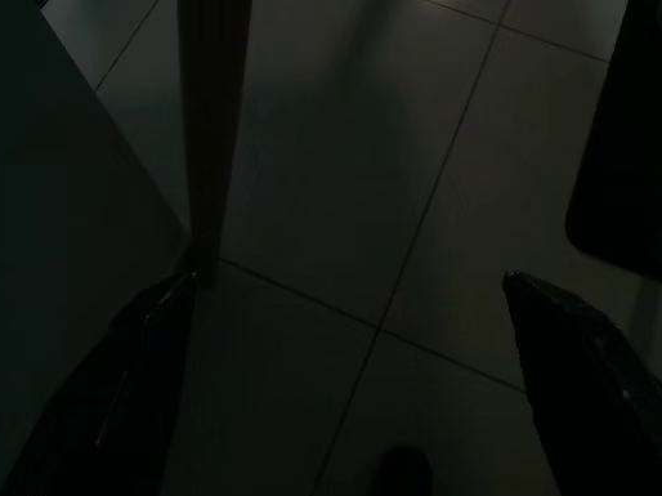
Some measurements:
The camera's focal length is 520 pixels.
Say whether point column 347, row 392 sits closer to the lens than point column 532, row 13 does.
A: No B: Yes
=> B: Yes
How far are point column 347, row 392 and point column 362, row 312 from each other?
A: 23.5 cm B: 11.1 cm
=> B: 11.1 cm
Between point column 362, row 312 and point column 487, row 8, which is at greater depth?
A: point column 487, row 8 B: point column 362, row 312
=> A: point column 487, row 8
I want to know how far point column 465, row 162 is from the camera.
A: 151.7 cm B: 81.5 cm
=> B: 81.5 cm
